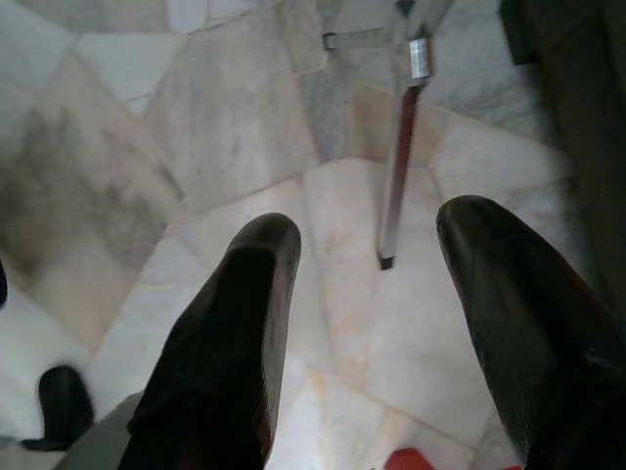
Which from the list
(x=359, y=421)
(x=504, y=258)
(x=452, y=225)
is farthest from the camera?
(x=359, y=421)

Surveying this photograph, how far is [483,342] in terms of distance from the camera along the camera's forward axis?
79mm

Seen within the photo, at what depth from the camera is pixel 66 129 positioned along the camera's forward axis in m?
0.676

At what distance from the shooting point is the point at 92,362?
63.4 cm

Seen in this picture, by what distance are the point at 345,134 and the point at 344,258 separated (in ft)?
0.716

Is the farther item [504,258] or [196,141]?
[196,141]

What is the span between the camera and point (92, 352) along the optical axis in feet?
2.085

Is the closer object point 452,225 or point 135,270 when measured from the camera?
point 452,225

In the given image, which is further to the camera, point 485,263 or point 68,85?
point 68,85

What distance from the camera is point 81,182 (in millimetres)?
666

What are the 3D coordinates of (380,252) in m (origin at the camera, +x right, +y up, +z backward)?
(0.109, -0.038, -0.669)

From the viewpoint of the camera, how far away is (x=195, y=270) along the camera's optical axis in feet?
2.166

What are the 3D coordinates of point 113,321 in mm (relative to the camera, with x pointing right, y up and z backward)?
(-331, -151, -643)

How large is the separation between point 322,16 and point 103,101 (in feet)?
1.378

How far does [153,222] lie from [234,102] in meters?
0.252

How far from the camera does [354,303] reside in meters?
0.670

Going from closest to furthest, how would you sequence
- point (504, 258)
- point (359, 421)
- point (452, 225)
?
point (504, 258) < point (452, 225) < point (359, 421)

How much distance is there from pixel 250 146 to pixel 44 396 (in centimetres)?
51.6

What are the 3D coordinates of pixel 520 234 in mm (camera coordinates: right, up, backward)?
(40, -1, -76)

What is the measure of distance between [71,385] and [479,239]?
28.38 inches

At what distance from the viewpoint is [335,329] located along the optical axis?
663 millimetres

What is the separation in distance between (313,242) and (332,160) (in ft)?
0.487

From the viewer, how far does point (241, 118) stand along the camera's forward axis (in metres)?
0.694
